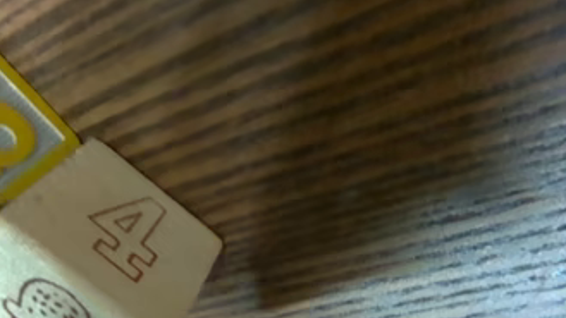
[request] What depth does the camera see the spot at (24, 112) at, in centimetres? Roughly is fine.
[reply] 9 cm.
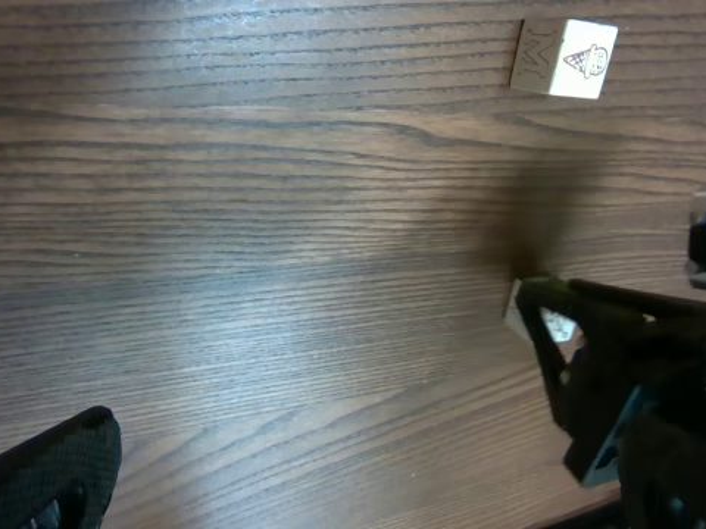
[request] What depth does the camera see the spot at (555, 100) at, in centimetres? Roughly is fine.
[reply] 24 cm.
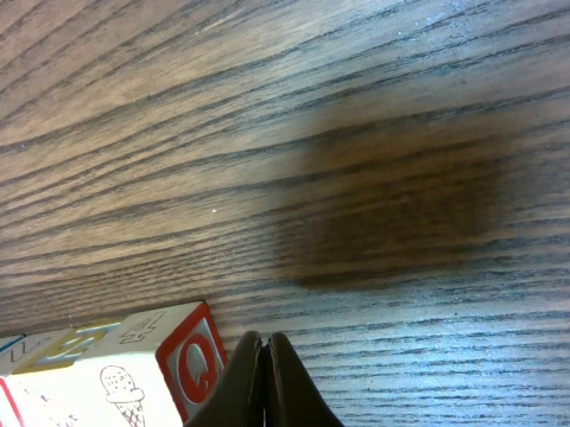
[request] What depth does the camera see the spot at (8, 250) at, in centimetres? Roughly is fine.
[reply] 14 cm.
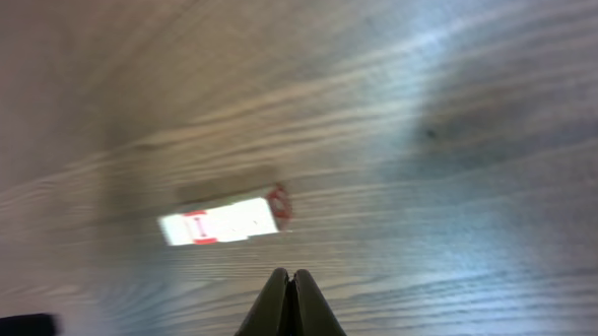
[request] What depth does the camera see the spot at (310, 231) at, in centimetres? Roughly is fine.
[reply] 27 cm.
